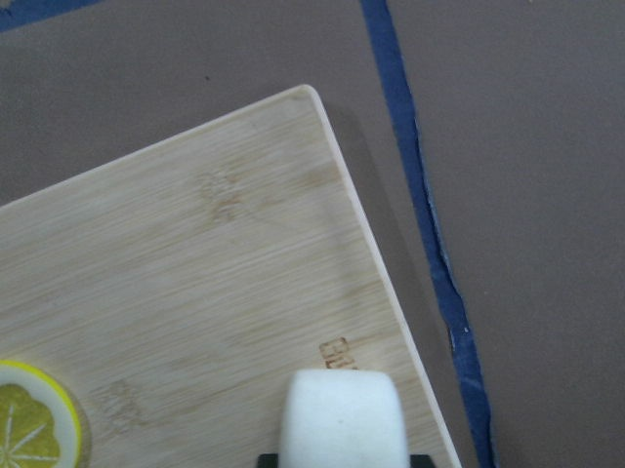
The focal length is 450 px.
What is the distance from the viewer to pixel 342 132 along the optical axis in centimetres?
16.6

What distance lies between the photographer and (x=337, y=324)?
16.2cm

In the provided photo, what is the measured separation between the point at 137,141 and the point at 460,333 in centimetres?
13.9

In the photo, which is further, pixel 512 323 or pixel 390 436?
pixel 512 323

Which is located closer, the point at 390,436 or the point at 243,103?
the point at 390,436

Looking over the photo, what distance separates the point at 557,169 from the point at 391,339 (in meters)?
0.088

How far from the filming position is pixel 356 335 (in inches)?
6.40

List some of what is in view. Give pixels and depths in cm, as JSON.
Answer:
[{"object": "wooden cutting board", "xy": [196, 274], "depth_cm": 16.1}, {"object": "bun", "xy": [342, 420], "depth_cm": 13.2}]

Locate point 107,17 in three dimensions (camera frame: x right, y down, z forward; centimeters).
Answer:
(-7.5, -8.0, 16.5)

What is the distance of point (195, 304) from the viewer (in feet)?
0.532

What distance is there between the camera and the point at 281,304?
6.38 inches

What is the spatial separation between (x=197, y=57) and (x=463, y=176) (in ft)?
0.349

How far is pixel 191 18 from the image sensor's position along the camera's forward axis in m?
0.165

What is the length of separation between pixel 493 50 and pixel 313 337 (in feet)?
0.404

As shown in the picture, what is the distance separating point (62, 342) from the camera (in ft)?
0.534

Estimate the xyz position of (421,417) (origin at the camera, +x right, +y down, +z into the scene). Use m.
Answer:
(0.039, 0.066, 0.165)

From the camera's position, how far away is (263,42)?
16.5 cm
